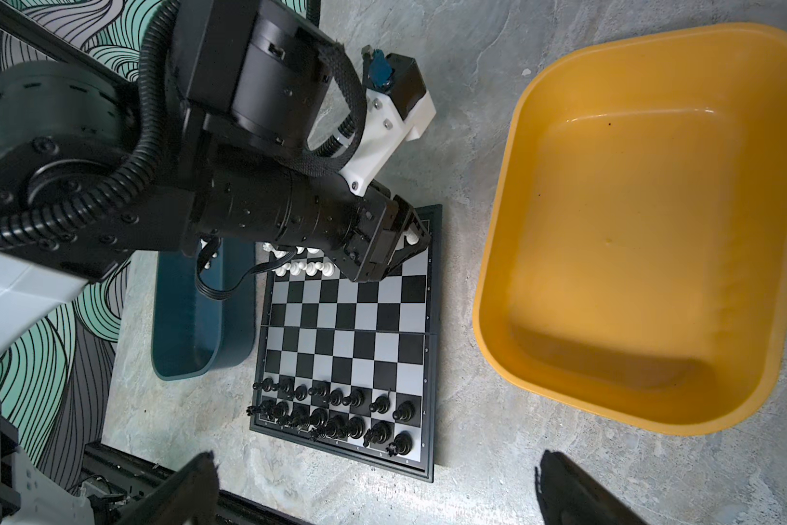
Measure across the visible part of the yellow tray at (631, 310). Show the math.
Physical span ≈ 24.5 cm
Opposite edges: (611, 418), (682, 30)
Span in the image = √((682 - 611)² + (418 - 30)²) = 394 px
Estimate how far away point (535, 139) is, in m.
0.30
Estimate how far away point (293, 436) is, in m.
0.38
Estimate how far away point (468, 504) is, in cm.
29.4
